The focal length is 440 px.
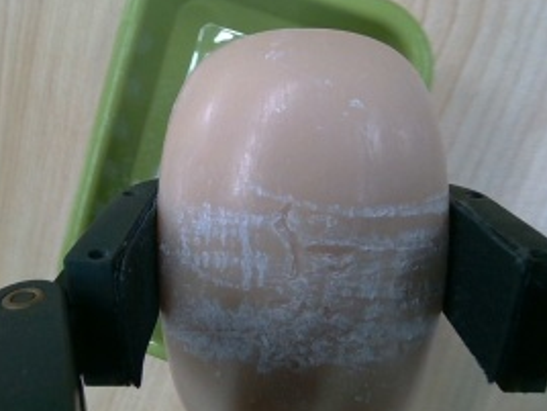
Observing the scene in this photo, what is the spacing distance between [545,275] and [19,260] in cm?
18.8

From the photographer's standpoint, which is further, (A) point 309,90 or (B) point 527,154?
(B) point 527,154

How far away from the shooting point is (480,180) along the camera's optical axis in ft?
0.54

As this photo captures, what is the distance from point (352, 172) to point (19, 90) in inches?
6.12

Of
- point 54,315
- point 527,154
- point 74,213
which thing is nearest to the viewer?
point 54,315

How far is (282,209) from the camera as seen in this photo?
0.216ft

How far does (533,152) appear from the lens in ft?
0.53

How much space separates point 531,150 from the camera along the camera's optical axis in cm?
16.0

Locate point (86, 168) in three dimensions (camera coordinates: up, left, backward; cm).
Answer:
(1.1, 5.8, -13.5)

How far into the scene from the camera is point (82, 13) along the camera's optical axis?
0.16 meters

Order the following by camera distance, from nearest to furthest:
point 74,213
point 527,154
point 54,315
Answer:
point 54,315 < point 74,213 < point 527,154

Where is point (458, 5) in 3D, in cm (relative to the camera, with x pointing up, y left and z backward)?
(6.7, -6.2, -15.2)

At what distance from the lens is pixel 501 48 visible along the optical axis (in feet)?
0.51

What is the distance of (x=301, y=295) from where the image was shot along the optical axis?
0.07 meters

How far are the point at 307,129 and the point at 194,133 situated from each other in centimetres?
1.8

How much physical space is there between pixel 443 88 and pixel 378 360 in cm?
11.5

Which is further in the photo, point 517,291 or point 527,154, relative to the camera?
point 527,154

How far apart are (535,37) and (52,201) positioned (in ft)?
0.62

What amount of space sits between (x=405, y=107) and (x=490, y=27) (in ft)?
0.35

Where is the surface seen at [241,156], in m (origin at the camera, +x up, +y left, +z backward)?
(0.007, 0.005, -0.066)

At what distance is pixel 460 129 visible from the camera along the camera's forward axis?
0.526ft

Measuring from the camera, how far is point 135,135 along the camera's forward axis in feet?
0.48

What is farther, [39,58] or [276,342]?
[39,58]
